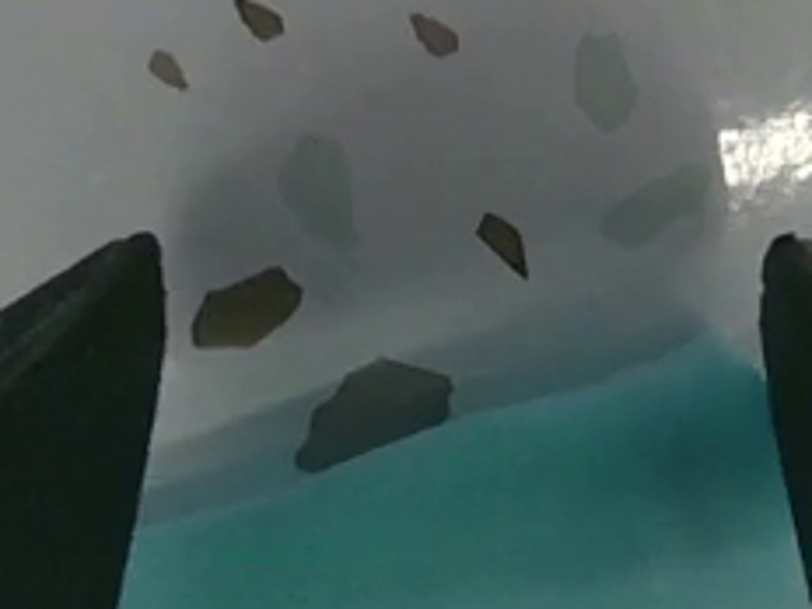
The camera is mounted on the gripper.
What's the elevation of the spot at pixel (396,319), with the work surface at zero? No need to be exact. It's 0 inches up.
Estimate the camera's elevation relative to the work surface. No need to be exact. The camera is at 6 inches.
